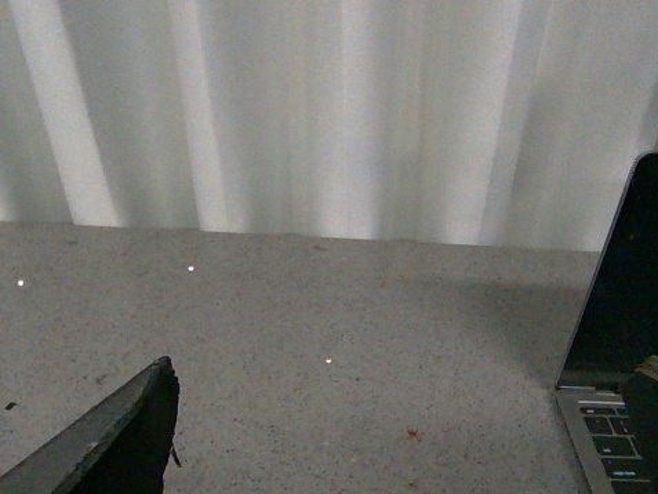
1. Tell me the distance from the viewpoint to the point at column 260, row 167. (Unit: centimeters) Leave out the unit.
63.5
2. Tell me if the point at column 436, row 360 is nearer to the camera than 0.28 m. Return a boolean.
false
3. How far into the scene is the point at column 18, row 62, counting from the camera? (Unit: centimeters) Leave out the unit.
60.7
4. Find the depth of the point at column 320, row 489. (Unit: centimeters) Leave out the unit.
35.7
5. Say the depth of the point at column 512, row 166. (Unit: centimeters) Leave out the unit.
59.3
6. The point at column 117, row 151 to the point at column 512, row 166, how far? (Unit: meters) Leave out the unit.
0.443
